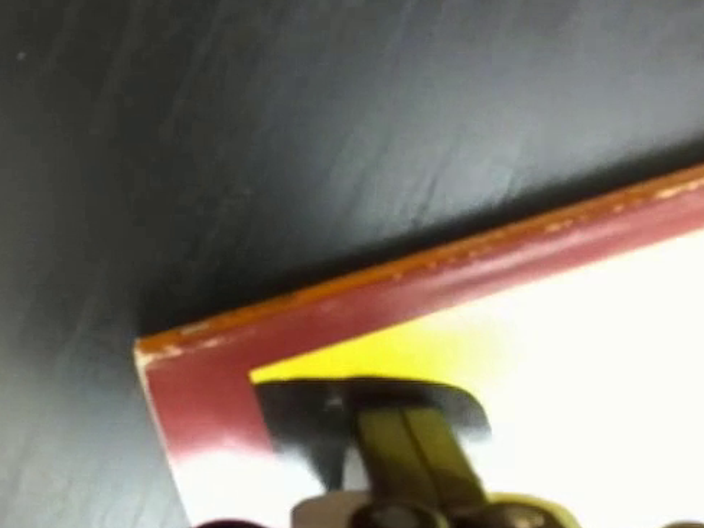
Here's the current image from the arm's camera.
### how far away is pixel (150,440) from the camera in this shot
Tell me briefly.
Close to 17.8 cm.

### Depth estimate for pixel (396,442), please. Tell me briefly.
Estimated at 15.2 cm.

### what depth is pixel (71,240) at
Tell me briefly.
Somewhere near 16.9 cm.

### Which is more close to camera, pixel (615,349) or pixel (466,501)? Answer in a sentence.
Pixel (466,501) sits closer.

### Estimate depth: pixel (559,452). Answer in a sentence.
It's about 18.4 cm away.

